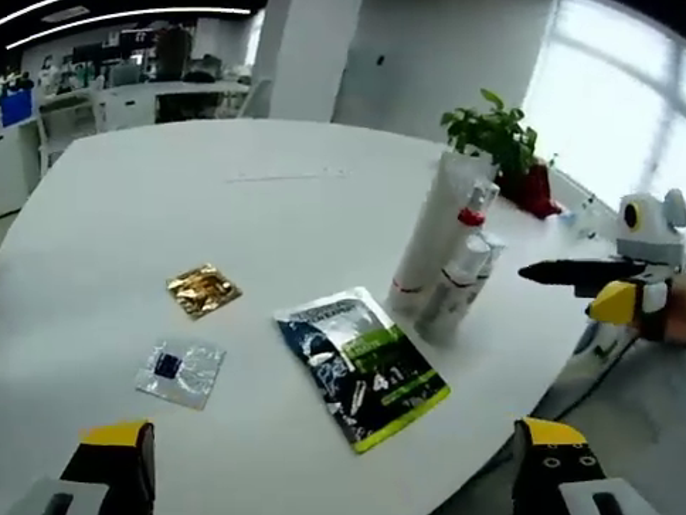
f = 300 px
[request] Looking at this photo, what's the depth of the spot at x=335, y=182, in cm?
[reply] Roughly 63.3 cm
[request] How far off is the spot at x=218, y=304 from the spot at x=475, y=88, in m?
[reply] Roughly 2.897 m
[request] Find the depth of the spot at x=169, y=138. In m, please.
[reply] Roughly 0.717 m
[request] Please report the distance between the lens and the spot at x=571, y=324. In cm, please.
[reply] Roughly 43.1 cm
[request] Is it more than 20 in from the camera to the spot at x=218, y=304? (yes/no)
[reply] No
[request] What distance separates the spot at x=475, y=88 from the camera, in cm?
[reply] Roughly 227.0 cm
